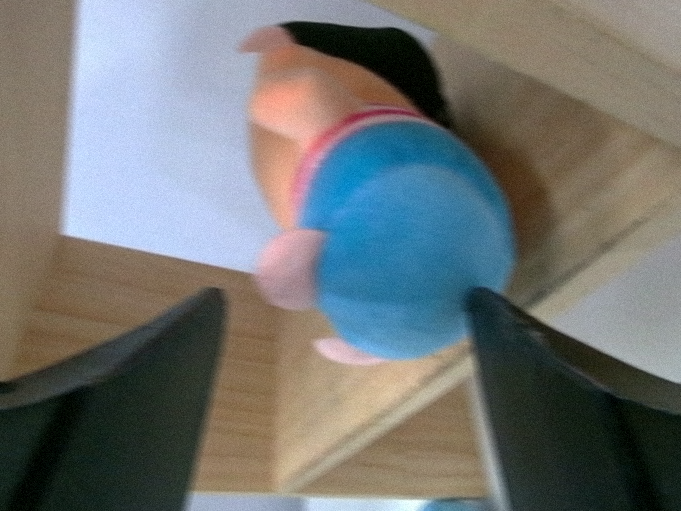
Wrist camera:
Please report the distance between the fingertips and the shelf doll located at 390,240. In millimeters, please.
approximately 22 mm

